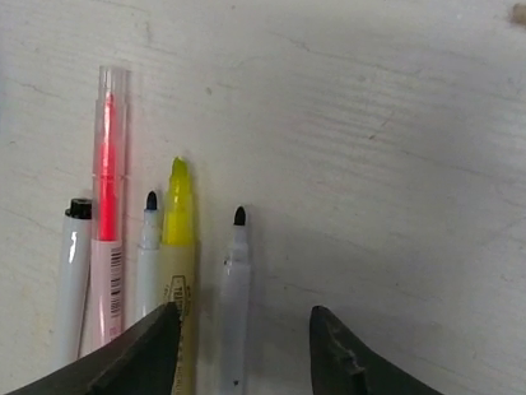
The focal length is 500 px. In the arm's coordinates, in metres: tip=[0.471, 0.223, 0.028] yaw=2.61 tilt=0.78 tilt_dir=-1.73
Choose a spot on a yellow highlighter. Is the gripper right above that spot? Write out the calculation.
Yellow highlighter: pixel (177, 255)
Spot straight below the gripper: (251, 312)
Error right in the image ≈ -0.023 m
Error up in the image ≈ 0.017 m
Image right, in the arm's axes = (cos(yaw), sin(yaw)) = (cos(2.61), sin(2.61)) = (-0.862, 0.507)
Image up, in the arm's axes = (-sin(yaw), cos(yaw)) = (-0.507, -0.862)
Move = error right × image right + error up × image up = -0.023 × (-0.862, 0.507) + 0.017 × (-0.507, -0.862) = (0.011, -0.026) m
Goal = tip + move = (0.471, 0.223) + (0.011, -0.026) = (0.482, 0.197) m
Distance to move = √(0.011² + (-0.026)²) = 0.028 m
Lined up (within 0.02 m)? 0.028 ≥ 0.02, so no
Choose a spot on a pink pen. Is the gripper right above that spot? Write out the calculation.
Pink pen: pixel (115, 79)
Spot straight below the gripper: (251, 312)
Error right in the image ≈ -0.045 m
Error up in the image ≈ 0.071 m
Image right, in the arm's axes = (cos(yaw), sin(yaw)) = (cos(2.61), sin(2.61)) = (-0.862, 0.507)
Image up, in the arm's axes = (-sin(yaw), cos(yaw)) = (-0.507, -0.862)
Move = error right × image right + error up × image up = -0.045 × (-0.862, 0.507) + 0.071 × (-0.507, -0.862) = (0.003, -0.084) m
Goal = tip + move = (0.471, 0.223) + (0.003, -0.084) = (0.474, 0.139) m
Distance to move = √(0.003² + (-0.084)²) = 0.084 m
Lined up (within 0.02 m)? 0.084 ≥ 0.02, so no
